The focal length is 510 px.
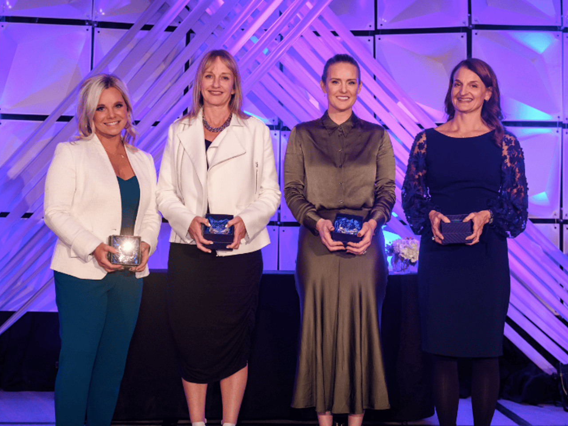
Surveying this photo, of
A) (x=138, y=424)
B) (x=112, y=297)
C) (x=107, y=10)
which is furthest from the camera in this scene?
(x=107, y=10)

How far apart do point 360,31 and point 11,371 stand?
3832mm

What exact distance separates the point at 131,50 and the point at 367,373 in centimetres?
258

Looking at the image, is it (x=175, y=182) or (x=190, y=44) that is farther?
(x=190, y=44)

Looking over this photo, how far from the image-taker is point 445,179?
236 cm

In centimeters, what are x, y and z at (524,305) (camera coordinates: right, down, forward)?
(169, 65, 360)

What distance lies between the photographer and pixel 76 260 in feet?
6.66

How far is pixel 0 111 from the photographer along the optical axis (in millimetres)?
4124

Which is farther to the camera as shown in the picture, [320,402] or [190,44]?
[190,44]

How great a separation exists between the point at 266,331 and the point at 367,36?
2.66 m

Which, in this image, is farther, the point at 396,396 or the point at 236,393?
the point at 396,396

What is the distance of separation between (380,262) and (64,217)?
137cm

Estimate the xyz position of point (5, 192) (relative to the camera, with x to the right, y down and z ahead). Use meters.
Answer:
(-1.86, -0.14, 3.37)

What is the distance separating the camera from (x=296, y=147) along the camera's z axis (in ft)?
7.89

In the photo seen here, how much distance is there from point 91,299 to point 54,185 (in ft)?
1.61

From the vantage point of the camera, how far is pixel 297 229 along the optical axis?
4324 millimetres

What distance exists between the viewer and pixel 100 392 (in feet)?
7.00

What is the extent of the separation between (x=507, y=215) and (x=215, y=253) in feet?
4.28

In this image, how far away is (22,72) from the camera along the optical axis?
13.6 ft

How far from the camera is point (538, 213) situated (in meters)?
4.19

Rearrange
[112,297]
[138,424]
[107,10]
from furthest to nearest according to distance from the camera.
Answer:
[107,10] > [138,424] > [112,297]

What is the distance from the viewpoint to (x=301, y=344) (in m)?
2.28

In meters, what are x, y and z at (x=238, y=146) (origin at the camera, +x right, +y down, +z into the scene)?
(-0.21, -0.30, 2.29)
